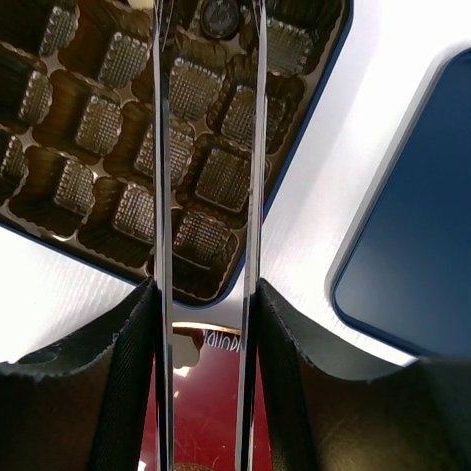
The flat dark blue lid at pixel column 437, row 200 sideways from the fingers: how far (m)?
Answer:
0.143 to the right
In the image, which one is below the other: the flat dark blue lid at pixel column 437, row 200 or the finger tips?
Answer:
The finger tips
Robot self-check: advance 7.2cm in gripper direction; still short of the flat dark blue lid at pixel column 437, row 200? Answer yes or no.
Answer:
Yes
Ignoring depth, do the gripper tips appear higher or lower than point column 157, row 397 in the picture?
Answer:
Higher
